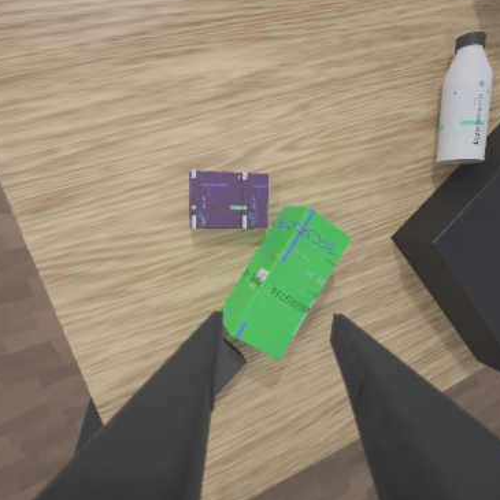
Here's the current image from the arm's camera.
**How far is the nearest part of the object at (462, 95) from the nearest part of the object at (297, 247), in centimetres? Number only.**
16.9

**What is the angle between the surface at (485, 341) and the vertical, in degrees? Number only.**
0

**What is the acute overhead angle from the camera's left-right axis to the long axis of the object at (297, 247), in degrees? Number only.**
57

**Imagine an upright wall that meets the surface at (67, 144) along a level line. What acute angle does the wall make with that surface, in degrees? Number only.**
90

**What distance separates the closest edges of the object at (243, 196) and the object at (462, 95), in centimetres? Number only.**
22.1

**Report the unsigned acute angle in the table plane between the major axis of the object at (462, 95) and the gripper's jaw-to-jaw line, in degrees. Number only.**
90

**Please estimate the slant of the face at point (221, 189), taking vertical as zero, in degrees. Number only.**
90

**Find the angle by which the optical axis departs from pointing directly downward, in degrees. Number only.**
19

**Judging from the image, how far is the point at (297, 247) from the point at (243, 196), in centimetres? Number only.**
7.4

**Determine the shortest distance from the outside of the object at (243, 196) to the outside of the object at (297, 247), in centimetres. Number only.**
0.9

